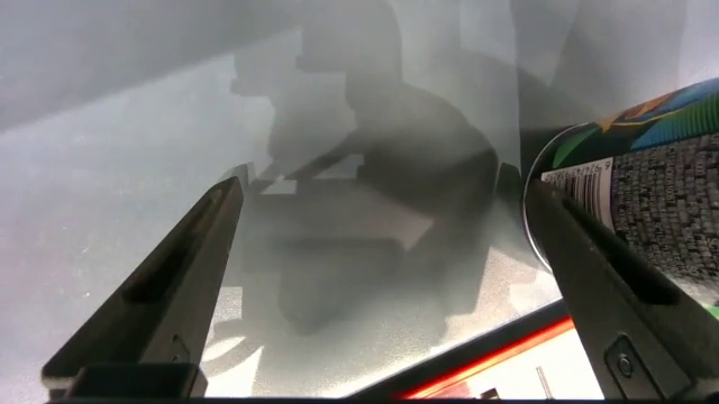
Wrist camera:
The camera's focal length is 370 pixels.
For the log: distance between the surface at column 103, row 119 and the surface at column 134, row 112 in centimeters?
Answer: 1.2
How far does the surface at column 354, row 60 lie from the point of view of this shot in centimeters?
Answer: 15.5
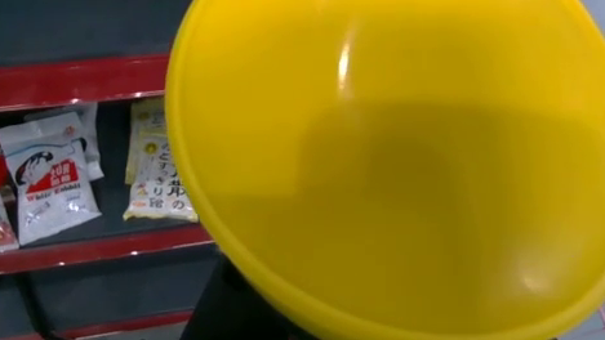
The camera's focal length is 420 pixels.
For the log: distance between the surface at column 158, row 189 and the surface at column 116, row 56 in centimeters?
Answer: 40.9
How far does the surface at column 93, row 71 lie from the point of view of this shot in centimeters?
Answer: 40.0
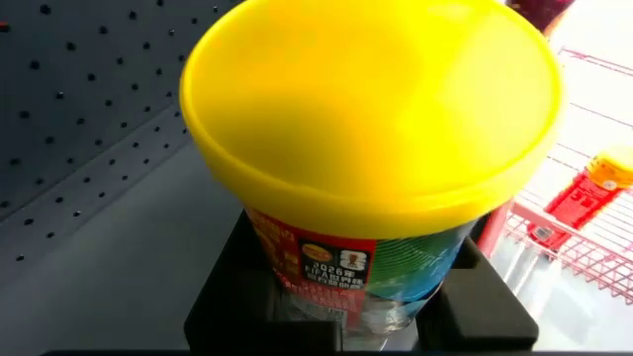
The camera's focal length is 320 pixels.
For the log: distance between the surface at column 145, row 206 and the surface at column 164, row 181 in centimeters?
Answer: 3.1
How far does the surface at column 83, row 105 lie from the point of view of this shot in centimeters?
Answer: 25.6
